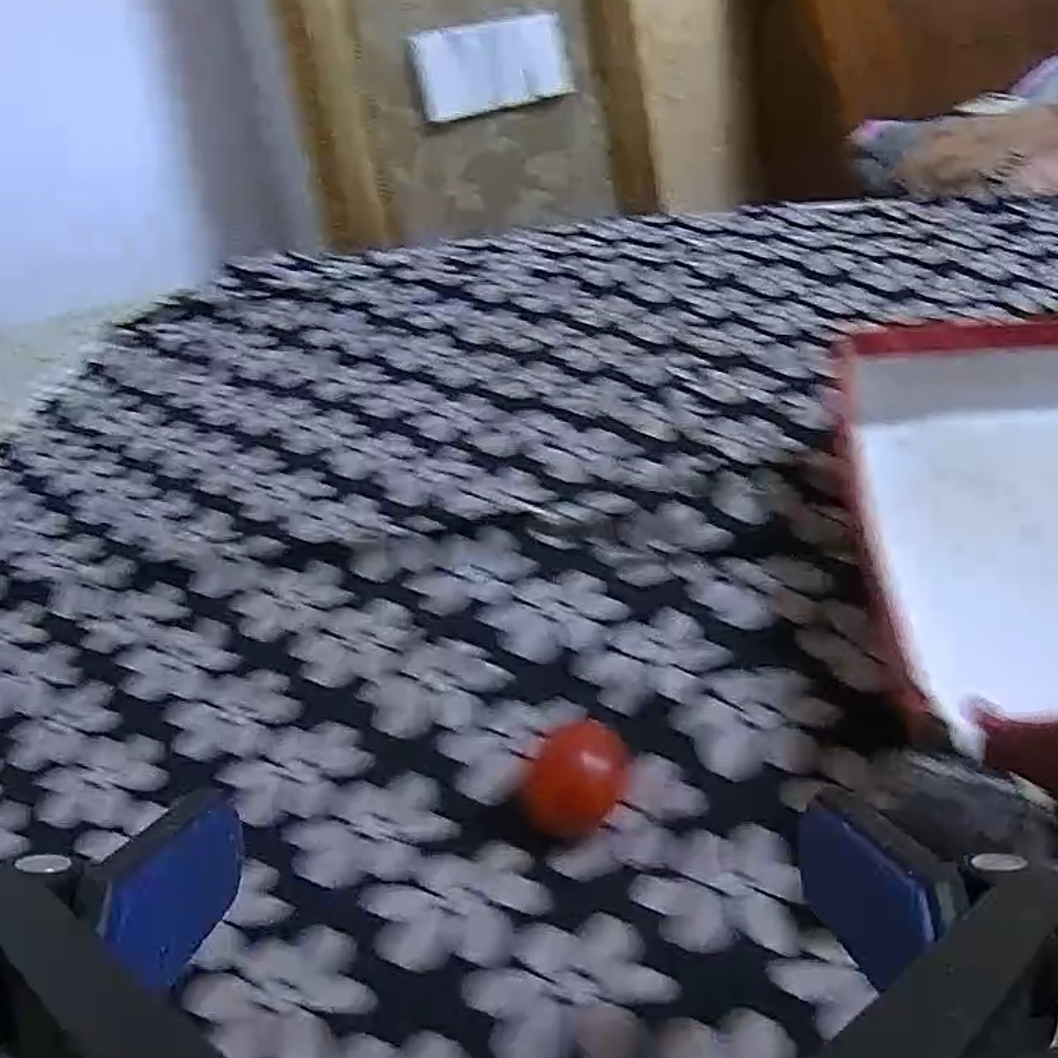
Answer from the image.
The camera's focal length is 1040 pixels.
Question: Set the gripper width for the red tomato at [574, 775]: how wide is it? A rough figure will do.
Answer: 2 cm

